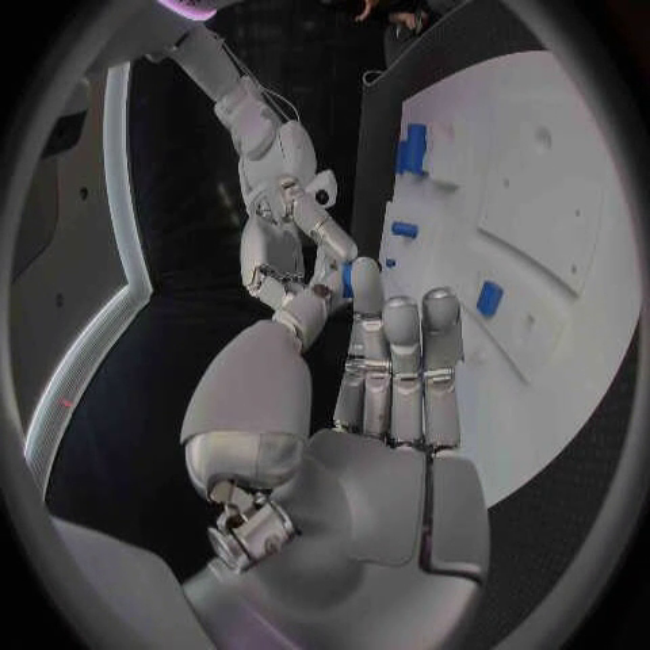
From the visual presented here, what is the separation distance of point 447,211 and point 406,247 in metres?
0.09

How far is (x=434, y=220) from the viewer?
21.0cm

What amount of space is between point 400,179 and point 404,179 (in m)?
0.01

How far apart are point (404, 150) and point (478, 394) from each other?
305 mm

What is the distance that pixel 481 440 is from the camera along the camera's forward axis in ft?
0.44

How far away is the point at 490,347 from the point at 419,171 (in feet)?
0.69

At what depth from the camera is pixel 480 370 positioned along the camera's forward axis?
0.15 metres

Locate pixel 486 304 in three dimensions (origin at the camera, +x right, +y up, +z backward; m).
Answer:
(0.134, 0.014, -0.119)

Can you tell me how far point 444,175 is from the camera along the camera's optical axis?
0.535ft

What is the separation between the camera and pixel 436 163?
17.1 centimetres

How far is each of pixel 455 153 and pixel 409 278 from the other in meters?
0.17

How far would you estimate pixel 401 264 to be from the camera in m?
0.30

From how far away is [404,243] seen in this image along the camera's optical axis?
0.922ft

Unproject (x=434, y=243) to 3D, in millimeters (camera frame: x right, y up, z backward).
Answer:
(144, 89, -214)

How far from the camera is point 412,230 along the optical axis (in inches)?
9.23

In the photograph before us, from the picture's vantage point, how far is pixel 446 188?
0.18m

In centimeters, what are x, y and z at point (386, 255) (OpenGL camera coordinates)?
(12.0, 11.5, -35.3)

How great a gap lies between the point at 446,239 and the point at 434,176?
67mm
